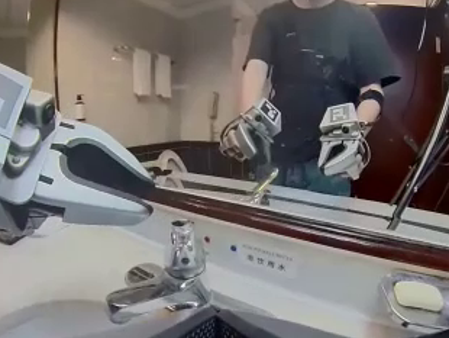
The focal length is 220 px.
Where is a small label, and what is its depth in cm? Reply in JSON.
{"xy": [267, 261], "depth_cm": 33.0}
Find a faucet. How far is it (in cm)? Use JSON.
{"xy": [174, 286], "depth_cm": 25.4}
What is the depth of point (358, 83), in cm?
65.2
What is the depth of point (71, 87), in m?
1.183
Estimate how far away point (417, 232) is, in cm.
47.7
